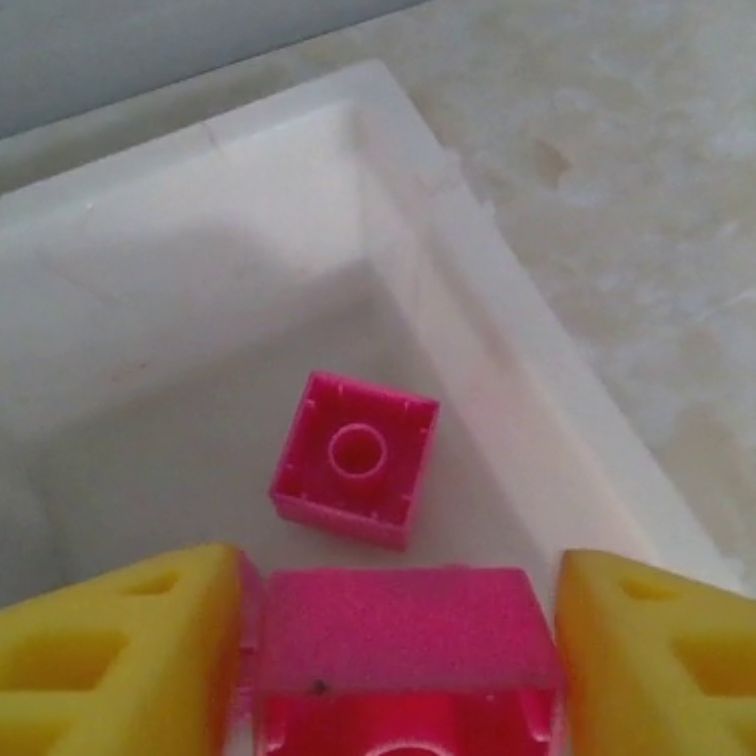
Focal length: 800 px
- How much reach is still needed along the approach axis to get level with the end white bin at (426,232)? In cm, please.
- 7.4 cm in the pointing direction.
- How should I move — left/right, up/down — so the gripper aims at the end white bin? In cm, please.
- Slide 0.5 cm to the right and 1.6 cm up.
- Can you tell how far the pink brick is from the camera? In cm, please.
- The pink brick sits about 7.9 cm away.
